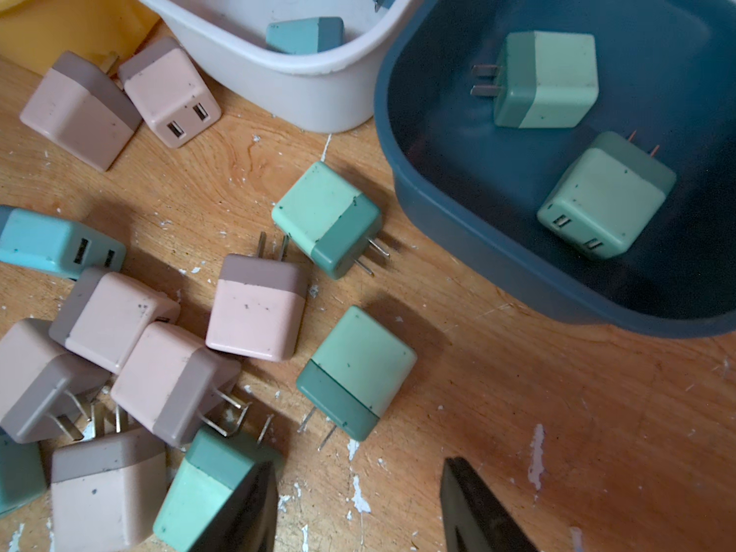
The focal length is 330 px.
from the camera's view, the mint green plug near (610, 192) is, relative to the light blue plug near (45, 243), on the right.
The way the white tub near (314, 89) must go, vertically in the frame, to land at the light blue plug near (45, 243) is down.
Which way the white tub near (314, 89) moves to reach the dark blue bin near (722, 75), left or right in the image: right.
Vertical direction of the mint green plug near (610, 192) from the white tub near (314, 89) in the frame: down
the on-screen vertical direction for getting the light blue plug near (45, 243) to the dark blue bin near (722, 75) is up
